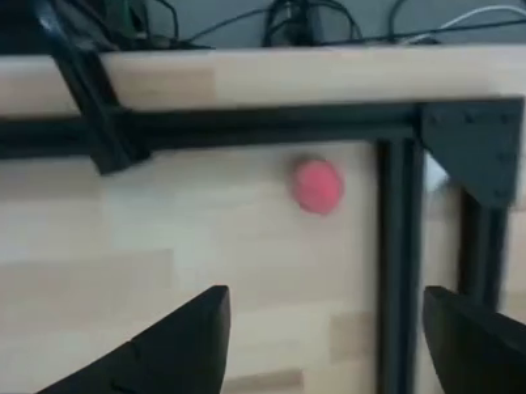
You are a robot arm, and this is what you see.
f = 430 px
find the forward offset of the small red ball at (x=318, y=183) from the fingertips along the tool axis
12 centimeters.
